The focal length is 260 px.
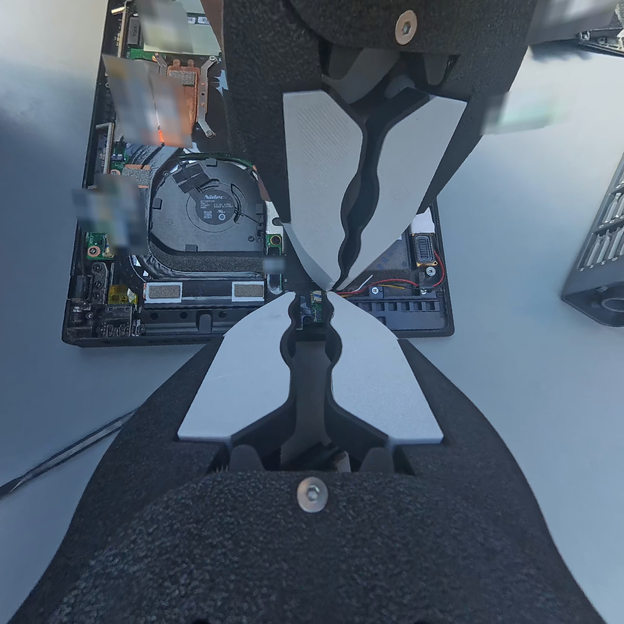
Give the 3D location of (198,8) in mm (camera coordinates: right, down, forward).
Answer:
(-79, -209, 181)

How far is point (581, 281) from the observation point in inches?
6.39

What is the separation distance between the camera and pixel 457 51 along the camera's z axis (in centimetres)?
7.4

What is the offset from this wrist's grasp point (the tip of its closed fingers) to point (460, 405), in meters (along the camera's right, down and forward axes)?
(0.041, 0.034, -0.073)

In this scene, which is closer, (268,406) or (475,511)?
(475,511)

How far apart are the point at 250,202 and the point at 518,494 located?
16.5cm

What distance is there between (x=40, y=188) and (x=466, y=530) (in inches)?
9.84

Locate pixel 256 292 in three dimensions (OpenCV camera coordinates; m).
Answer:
(-0.031, -0.011, 0.146)

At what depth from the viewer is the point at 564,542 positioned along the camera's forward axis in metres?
0.145

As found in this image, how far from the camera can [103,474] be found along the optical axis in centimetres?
5.5

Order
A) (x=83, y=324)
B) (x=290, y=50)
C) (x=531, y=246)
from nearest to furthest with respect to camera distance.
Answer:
(x=290, y=50) → (x=83, y=324) → (x=531, y=246)

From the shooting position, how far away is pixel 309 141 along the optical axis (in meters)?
0.083

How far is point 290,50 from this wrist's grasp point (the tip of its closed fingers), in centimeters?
9.7

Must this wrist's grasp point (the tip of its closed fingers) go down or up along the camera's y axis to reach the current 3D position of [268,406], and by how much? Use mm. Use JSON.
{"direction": "down", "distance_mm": 34}

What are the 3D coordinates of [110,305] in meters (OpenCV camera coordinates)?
(-0.107, -0.003, 0.140)

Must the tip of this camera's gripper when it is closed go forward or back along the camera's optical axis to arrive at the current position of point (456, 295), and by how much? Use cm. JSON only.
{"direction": "forward", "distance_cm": 2.4}

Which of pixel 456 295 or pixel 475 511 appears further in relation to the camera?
pixel 456 295

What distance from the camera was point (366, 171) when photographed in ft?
0.343

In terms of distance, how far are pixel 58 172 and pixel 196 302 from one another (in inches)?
4.95

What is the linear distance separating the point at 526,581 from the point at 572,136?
29.0cm

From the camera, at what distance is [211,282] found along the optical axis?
0.145 meters

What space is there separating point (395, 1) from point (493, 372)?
17.4 cm

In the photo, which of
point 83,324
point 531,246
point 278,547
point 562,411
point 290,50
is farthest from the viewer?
point 531,246

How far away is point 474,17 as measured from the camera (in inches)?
2.73

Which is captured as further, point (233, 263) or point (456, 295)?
point (456, 295)

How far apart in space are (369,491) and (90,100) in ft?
0.868

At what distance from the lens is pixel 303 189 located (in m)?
0.094
